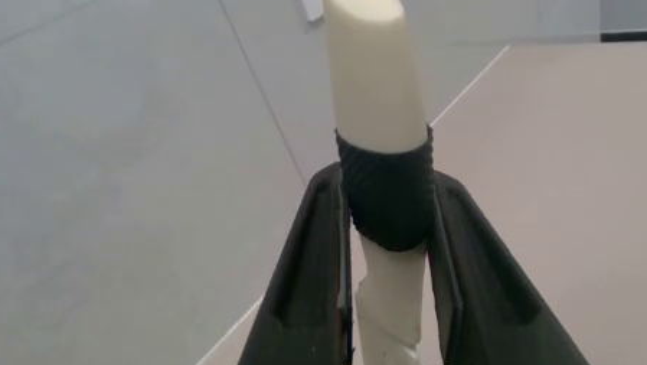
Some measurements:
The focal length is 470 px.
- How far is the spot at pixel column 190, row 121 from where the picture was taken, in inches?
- 21.0 in
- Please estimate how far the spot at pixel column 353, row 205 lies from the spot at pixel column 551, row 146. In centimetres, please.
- 71.3 cm
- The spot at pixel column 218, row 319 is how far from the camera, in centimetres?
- 60.1 cm
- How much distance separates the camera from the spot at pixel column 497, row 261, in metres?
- 0.083 m
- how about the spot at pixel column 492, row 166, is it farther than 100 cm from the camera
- No
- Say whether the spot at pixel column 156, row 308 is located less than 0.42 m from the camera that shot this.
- No
